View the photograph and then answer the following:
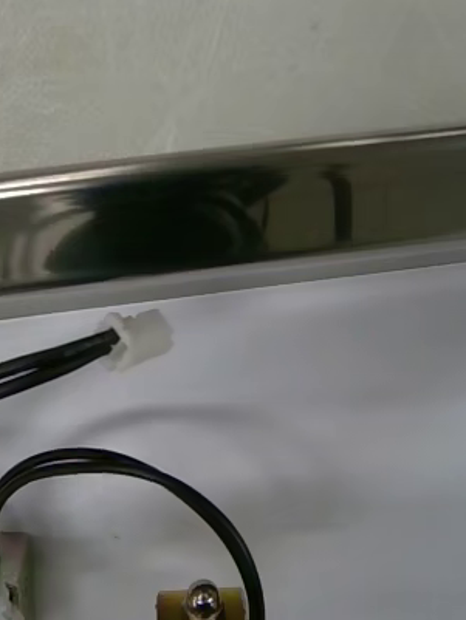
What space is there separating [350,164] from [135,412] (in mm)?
58

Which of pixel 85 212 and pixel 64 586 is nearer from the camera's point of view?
pixel 85 212

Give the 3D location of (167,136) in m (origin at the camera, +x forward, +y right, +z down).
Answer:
(0.091, -0.010, -0.025)

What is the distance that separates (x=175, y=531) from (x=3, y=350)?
0.152ft

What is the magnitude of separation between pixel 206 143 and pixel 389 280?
0.037m

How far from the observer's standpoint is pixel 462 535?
0.120m

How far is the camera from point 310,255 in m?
0.067

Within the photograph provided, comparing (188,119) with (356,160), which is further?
(188,119)

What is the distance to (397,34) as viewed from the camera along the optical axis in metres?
0.091

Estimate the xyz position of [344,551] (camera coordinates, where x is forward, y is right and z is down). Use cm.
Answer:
(11.8, 2.2, 4.8)

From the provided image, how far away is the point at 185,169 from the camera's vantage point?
0.202 ft

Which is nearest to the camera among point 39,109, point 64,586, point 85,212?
point 85,212

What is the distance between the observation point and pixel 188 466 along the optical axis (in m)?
0.107

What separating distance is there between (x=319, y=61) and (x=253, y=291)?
3.5 centimetres

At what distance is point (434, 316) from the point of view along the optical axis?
0.104m

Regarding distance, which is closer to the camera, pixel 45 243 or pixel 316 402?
pixel 45 243

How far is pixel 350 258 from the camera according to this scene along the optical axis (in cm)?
6.9

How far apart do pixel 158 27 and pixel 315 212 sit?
40 millimetres

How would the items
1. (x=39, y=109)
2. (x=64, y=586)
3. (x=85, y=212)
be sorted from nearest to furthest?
(x=85, y=212) < (x=39, y=109) < (x=64, y=586)

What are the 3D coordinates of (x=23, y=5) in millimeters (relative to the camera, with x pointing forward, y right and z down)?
(83, -28, -41)

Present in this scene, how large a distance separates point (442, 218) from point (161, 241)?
31 mm

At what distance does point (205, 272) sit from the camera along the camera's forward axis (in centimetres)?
6.7

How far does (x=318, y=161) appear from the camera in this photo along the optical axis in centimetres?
6.3
